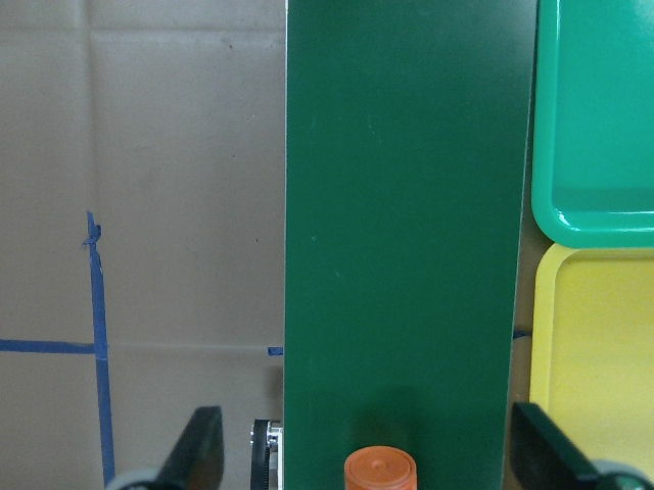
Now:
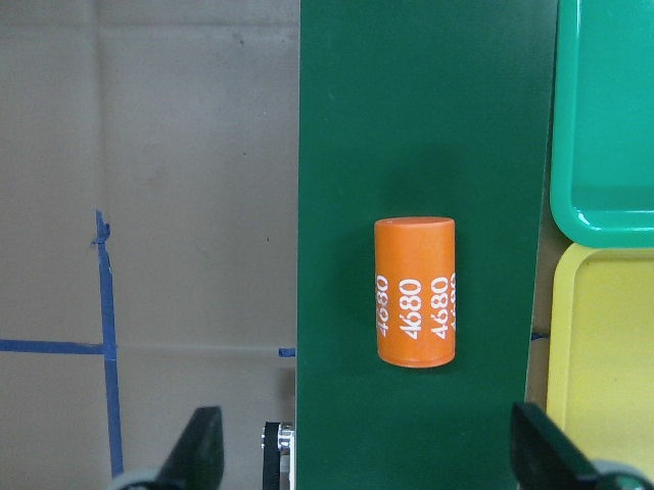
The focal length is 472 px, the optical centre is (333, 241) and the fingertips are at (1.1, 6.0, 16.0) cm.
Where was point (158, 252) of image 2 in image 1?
[149, 253]
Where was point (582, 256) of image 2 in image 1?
[564, 256]
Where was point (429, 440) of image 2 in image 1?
[415, 439]
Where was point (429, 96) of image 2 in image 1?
[411, 104]
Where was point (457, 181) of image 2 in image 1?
[438, 186]
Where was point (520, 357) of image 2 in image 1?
[501, 356]
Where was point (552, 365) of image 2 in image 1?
[534, 364]
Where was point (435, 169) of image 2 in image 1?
[417, 176]
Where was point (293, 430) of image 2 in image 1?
[281, 428]
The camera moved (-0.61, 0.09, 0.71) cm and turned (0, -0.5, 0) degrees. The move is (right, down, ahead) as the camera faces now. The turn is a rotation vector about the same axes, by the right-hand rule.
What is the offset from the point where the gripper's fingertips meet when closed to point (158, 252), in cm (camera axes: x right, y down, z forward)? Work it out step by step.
Same point in image 1: (149, 253)
Lens distortion: small
Corrected for the turn = (149, 253) rotated by (0, 0.5, 0) degrees = (154, 253)
Shift in x = 154 - 158 = -4 px, too small to triangulate
Depth: about 37.1 cm
Right of the camera = (x - centre x) * depth / focal length = (158 - 333) * 37.1 / 472 = -13.8 cm
Down from the camera = (y - centre y) * depth / focal length = (252 - 241) * 37.1 / 472 = 0.9 cm
Offset = (right, down, depth) - fingertips = (-13.8, 0.9, 37.1) - (1.1, 6.0, 16.0) = (-14.9, -5.1, 21.1) cm
If I closed now, would that point be between the fingertips? no
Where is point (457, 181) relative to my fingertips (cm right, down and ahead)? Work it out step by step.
Same point in image 1: (438, 186)
Lens distortion: small, but the parallax is too slight for a reliable depth
Depth: about 28.5 cm
Right of the camera = (x - centre x) * depth / focal length = (457 - 333) * 28.5 / 472 = 7.5 cm
Down from the camera = (y - centre y) * depth / focal length = (181 - 241) * 28.5 / 472 = -3.6 cm
Offset = (right, down, depth) - fingertips = (7.5, -3.6, 28.5) - (1.1, 6.0, 16.0) = (6.4, -9.6, 12.5) cm
If I closed now, would that point be between the fingertips? no
